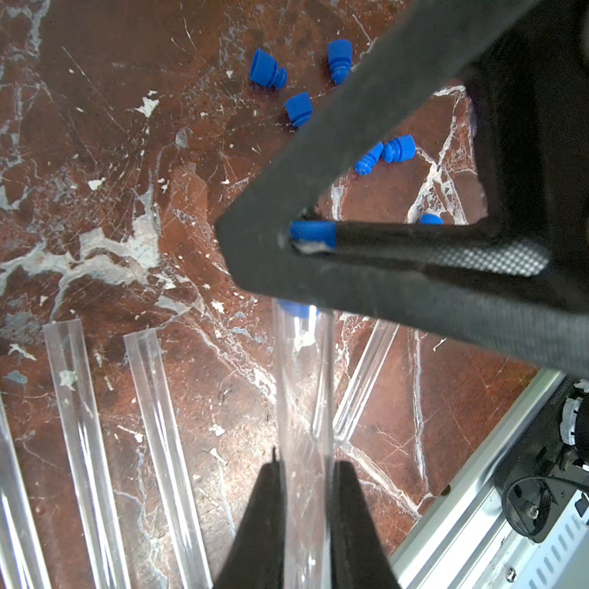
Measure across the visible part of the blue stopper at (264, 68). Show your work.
Physical span ≈ 2.2 cm
Opposite edges: (251, 62), (286, 80)
Apparent span = √((286 − 251)² + (80 − 62)²) = 39 px
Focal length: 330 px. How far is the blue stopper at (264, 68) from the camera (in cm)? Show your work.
Distance from the camera = focal length × physical span / apparent span = 330 × 2.2 / 39 = 18.6 cm
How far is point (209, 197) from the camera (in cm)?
19.4
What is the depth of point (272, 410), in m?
0.20
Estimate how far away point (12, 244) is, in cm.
16.1
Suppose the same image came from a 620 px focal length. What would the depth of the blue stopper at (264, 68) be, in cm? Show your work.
Distance from the camera = focal length × physical span / apparent span = 620 × 2.2 / 39 = 35.0 cm
